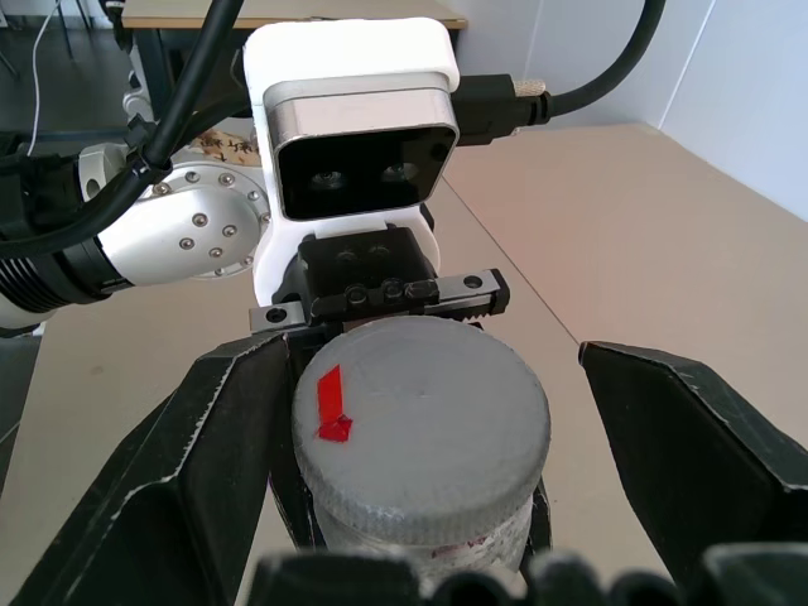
**Question:** Give your best guess for how wide the lid at (x=422, y=424) is.
**Answer:** around 1.7 inches

**Question:** i need the depth for the lid at (x=422, y=424)
**Answer:** around 3.3 inches

